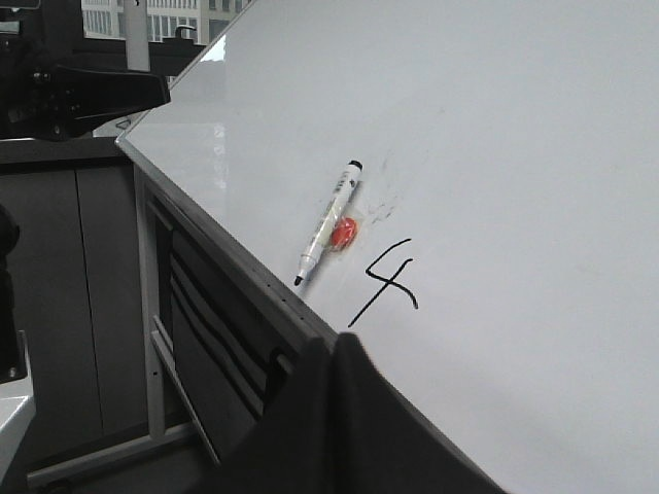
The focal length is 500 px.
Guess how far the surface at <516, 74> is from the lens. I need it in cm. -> ~43.2cm.
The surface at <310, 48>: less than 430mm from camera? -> No.
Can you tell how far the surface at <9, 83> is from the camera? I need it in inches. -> ~12.8in.
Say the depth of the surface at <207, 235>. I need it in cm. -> ~56.2cm.
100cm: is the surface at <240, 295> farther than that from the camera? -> No.
